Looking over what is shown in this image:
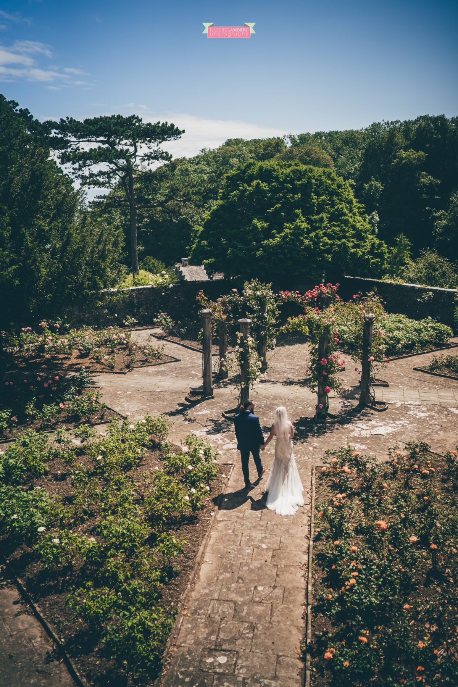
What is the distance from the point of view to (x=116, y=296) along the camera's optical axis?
15.1 m

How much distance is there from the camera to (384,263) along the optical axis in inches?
868

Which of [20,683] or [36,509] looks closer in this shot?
[20,683]

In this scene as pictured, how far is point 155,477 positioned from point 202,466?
0.80 metres

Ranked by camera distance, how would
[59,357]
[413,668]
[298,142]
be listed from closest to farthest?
[413,668]
[59,357]
[298,142]

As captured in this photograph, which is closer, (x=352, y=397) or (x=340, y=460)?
(x=340, y=460)

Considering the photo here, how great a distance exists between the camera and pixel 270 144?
5425cm

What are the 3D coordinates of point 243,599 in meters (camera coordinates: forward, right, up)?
(5.50, 0.17, -2.94)

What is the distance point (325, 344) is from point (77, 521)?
626cm

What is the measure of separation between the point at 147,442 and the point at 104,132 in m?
24.2

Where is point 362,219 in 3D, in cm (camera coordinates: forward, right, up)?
(2162, 604, 561)

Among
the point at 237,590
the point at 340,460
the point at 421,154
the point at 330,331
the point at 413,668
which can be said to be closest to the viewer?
the point at 413,668

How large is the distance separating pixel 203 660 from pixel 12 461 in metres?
4.62

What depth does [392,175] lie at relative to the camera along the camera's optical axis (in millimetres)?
41438

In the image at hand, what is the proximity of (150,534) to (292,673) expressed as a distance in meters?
2.67

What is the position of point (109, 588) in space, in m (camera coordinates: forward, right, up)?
(5.55, -1.38, -2.84)

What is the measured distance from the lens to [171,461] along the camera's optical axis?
8.00 m

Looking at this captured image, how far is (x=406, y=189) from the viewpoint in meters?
39.9

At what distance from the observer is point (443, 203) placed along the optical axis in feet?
127

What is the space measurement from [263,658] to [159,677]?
1.01 meters

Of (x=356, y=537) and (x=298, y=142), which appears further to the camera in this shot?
(x=298, y=142)

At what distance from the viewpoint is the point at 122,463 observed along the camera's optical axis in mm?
8172

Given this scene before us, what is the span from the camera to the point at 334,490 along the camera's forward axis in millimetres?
7527
